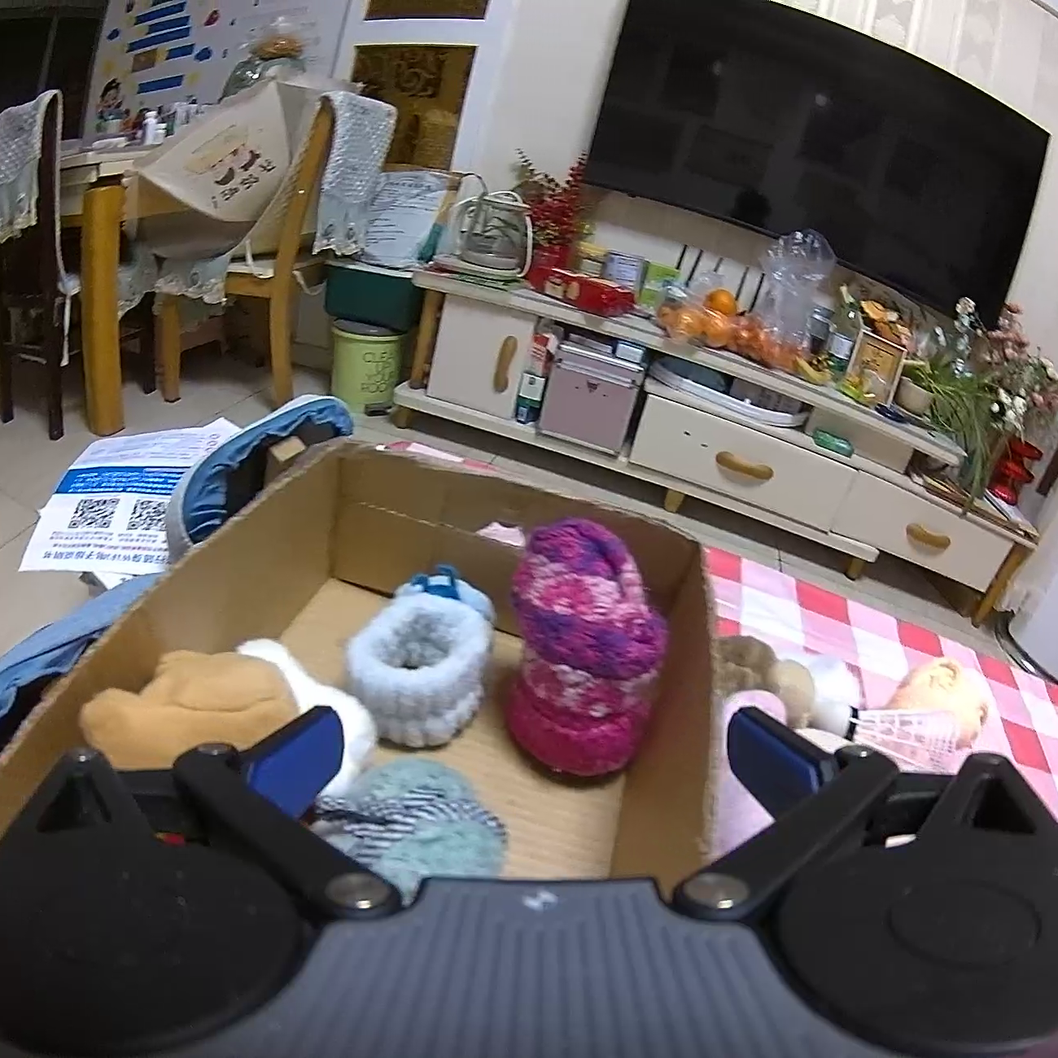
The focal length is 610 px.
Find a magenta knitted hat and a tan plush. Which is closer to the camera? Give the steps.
Magenta knitted hat: at (583, 642), depth ≈ 25.3 cm
Tan plush: at (191, 708), depth ≈ 16.1 cm
Depths: 16.1 < 25.3
Closer to the camera: tan plush
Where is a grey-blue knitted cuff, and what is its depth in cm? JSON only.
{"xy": [416, 675], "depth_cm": 26.3}
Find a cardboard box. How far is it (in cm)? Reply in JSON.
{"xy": [671, 587], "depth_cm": 31.6}
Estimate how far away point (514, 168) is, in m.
1.37
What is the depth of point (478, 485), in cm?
31.6
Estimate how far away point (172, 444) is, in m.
0.61
